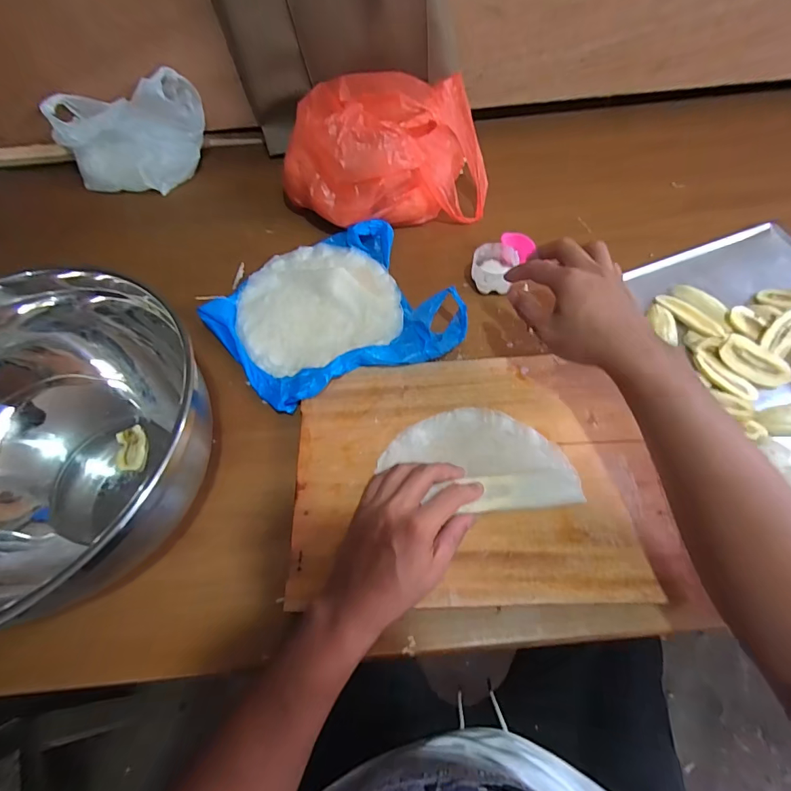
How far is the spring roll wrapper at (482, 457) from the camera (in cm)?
41.3
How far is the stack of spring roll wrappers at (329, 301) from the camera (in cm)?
54.5
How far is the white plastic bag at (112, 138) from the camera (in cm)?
65.5
